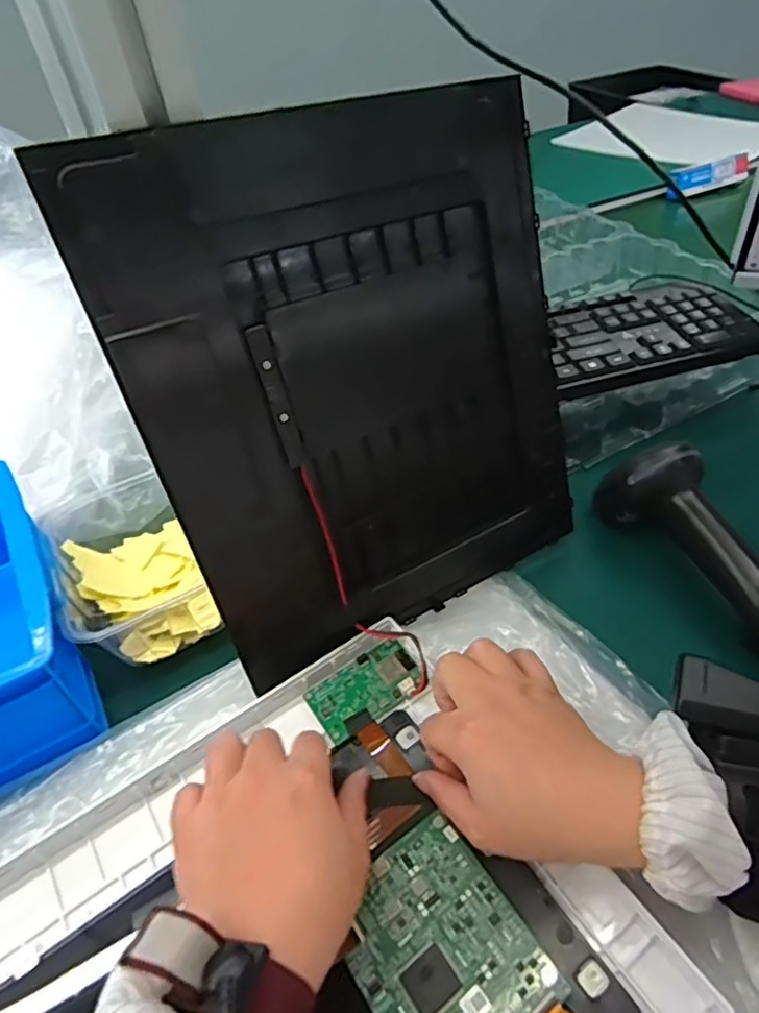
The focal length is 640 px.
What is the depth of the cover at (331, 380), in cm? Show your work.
Edges: (33, 144), (277, 687)
Physical size ~ 33.5 cm
Size in pixels = sqrt((277 - 33)**2 + (687 - 144)**2) = 595 px
Depth = focal length * physical size / size in pixels = 640 * 33.5 / 595 = 36.0 cm
